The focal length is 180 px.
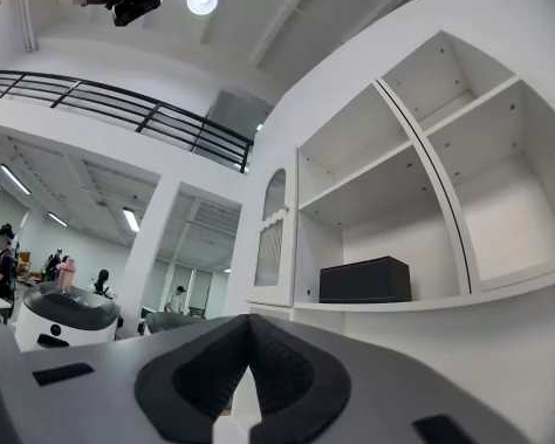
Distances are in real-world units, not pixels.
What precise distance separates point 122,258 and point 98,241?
99.9 cm

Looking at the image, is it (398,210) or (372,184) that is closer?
(372,184)

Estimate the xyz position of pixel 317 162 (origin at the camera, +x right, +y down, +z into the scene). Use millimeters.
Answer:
(192, -278, 812)

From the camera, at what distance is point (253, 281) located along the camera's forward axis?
699 mm

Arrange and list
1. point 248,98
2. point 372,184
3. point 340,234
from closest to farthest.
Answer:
1. point 372,184
2. point 340,234
3. point 248,98

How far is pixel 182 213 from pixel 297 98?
2402 millimetres

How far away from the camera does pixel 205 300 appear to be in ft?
20.63

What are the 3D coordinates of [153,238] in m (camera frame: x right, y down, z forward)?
(-1.151, 0.150, 1.405)

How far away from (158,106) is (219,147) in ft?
3.80

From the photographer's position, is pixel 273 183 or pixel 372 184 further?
pixel 273 183

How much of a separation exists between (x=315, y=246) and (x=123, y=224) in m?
4.91

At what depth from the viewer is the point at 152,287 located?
5.11 meters

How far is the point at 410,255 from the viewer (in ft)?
1.61

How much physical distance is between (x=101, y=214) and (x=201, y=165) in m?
3.51

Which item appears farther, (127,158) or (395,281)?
(127,158)

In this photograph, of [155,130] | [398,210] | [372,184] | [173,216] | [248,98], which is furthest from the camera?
[248,98]

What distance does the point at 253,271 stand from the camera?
28.90 inches

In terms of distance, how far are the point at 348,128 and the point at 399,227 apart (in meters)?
0.42

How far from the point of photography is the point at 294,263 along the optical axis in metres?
0.54

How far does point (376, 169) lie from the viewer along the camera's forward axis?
421mm

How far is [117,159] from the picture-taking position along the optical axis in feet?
4.53

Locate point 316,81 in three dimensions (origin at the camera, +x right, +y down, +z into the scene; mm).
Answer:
(414, -1335, 1455)

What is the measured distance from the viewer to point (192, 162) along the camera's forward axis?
1.89 m
